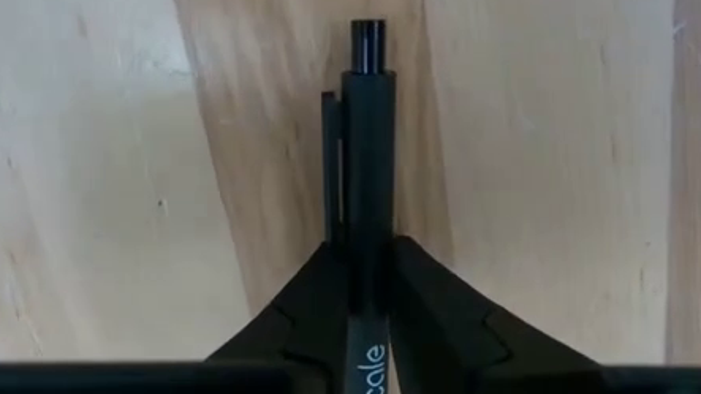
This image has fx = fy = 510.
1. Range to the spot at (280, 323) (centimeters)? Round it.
7 centimeters
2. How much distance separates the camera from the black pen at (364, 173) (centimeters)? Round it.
8 centimeters
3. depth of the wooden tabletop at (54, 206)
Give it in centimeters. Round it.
9 centimeters
